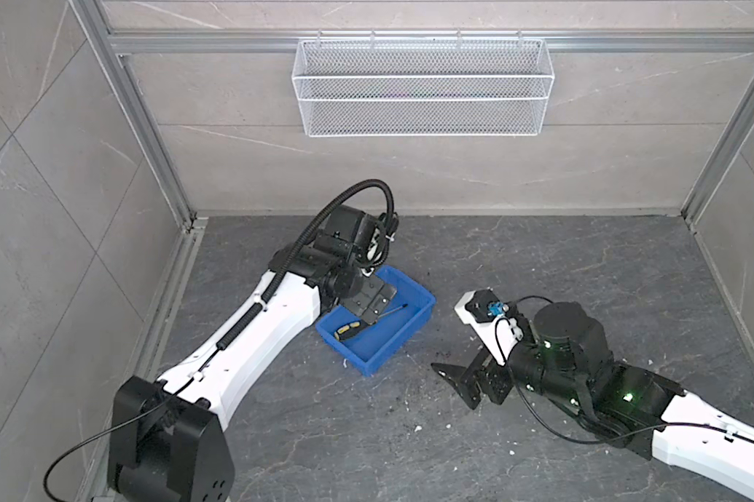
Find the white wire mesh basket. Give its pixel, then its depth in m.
(338, 96), 0.959 m
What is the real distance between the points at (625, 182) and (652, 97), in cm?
22.1
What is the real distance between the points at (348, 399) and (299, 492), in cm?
16.9
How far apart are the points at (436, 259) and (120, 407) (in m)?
0.766
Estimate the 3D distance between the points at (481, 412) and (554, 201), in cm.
55.8
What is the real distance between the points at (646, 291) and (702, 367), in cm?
19.0
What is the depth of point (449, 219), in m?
1.227
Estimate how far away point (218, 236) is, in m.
1.191
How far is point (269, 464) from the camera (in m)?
0.871
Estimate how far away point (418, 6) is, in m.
0.904
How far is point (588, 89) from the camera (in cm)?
103.2
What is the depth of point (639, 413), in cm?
53.6
